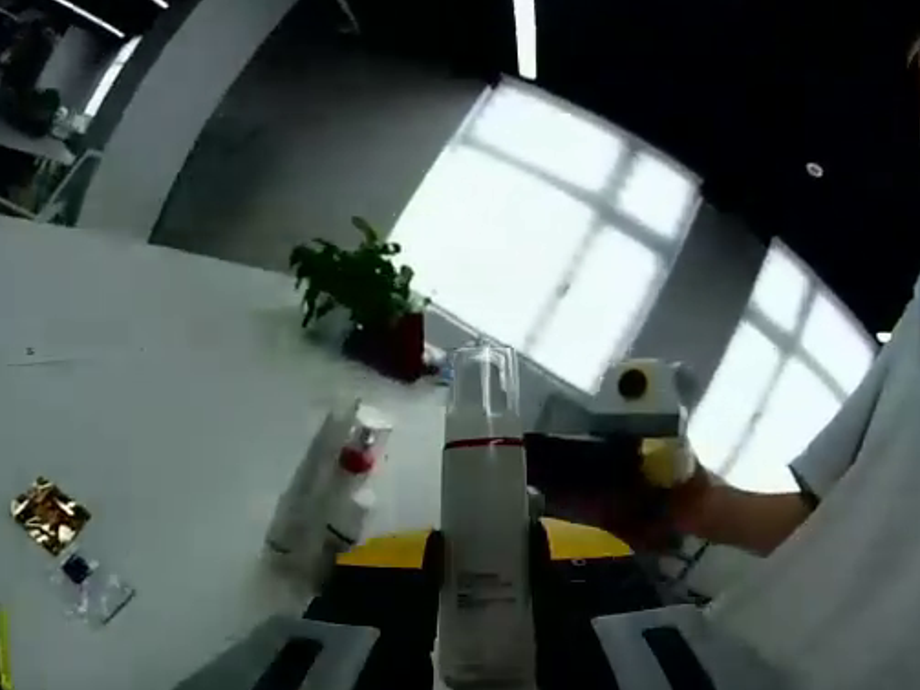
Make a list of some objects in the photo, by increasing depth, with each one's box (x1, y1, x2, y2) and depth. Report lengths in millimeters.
- white bottle: [437, 344, 534, 686]; 88 mm
- white bottle: [265, 401, 360, 577]; 284 mm
- green potted plant: [289, 216, 424, 381]; 1009 mm

